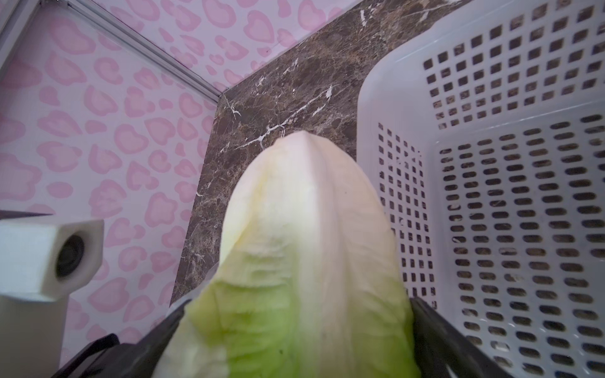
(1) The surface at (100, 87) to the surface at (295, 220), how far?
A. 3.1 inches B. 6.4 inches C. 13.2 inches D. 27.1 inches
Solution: D. 27.1 inches
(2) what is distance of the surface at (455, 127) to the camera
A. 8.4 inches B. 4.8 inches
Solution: A. 8.4 inches
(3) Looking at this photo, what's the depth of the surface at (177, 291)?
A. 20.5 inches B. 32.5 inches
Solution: A. 20.5 inches
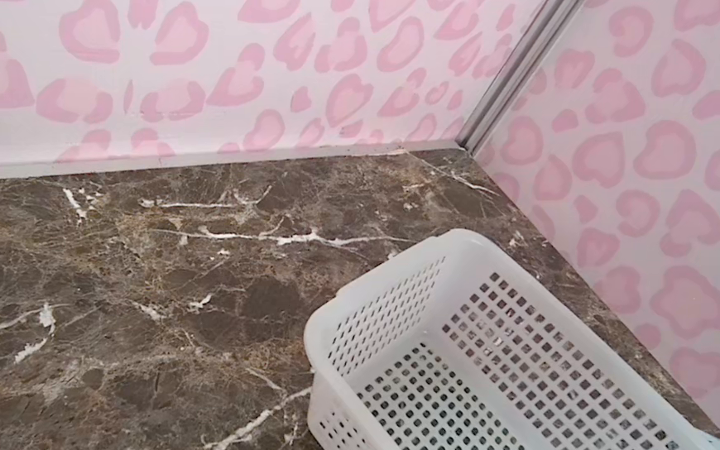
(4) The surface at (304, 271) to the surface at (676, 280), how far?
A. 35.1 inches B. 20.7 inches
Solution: B. 20.7 inches
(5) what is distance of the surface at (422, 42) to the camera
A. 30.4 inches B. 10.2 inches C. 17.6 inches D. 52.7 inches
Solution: A. 30.4 inches
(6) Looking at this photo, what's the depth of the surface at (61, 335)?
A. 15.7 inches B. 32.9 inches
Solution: A. 15.7 inches
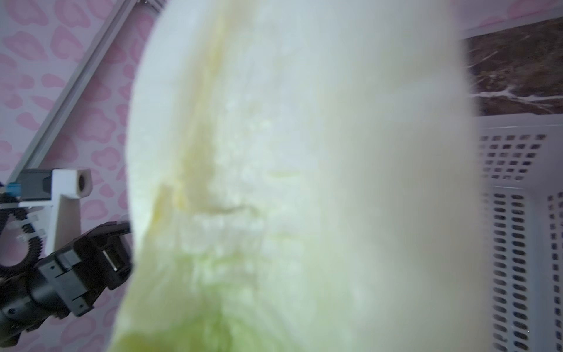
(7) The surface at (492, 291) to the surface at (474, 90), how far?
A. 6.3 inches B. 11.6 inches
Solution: B. 11.6 inches
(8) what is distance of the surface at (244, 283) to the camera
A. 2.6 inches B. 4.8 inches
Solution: B. 4.8 inches
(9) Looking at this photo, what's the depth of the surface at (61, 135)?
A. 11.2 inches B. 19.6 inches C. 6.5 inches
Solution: B. 19.6 inches
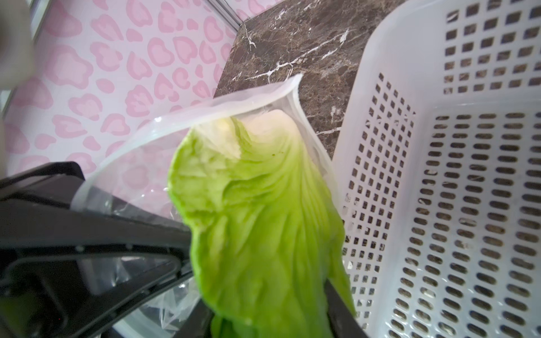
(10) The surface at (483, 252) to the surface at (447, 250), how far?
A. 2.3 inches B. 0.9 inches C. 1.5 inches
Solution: B. 0.9 inches
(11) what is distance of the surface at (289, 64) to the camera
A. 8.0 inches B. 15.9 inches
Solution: B. 15.9 inches
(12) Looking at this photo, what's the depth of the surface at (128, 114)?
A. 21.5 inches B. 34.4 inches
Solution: A. 21.5 inches
